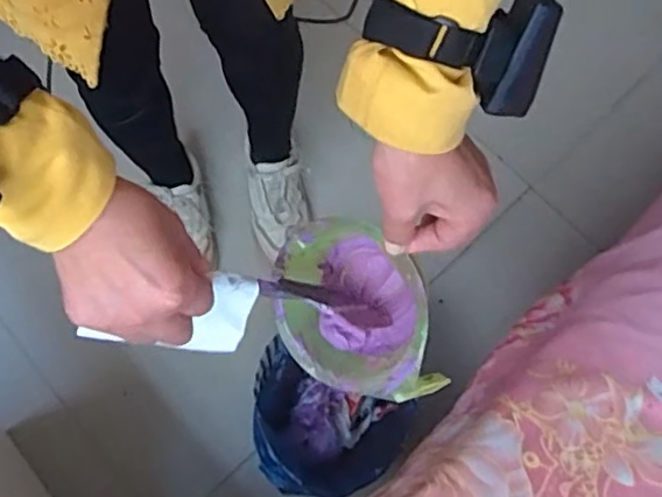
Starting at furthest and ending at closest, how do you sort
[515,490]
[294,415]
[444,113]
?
1. [294,415]
2. [515,490]
3. [444,113]

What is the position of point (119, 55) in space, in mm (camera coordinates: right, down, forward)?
(-237, -215, 728)

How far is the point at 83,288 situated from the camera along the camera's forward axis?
384 millimetres

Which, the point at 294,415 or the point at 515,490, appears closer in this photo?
the point at 515,490

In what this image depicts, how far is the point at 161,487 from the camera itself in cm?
99.0

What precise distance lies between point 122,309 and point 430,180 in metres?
0.198

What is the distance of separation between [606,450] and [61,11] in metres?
0.639

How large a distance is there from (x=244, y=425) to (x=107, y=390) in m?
0.213

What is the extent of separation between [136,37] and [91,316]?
1.384ft

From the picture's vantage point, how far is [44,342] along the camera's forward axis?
1.027 m

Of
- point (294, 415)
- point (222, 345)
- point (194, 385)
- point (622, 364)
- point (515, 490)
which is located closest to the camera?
point (222, 345)

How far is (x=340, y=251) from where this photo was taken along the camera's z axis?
1.875ft

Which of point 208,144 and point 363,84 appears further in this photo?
point 208,144

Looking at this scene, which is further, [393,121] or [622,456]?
[622,456]

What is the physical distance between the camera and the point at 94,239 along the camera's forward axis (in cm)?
37.8

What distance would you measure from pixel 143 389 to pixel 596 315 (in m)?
0.645

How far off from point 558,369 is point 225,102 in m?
0.641

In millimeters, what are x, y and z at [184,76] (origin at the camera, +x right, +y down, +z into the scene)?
(-238, -278, 1065)

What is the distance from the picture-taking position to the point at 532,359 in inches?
28.70

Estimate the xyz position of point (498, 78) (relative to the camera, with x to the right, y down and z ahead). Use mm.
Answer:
(94, -97, 391)

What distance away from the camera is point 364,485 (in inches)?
32.80

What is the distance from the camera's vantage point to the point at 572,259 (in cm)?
116.0

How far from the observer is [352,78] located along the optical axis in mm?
398
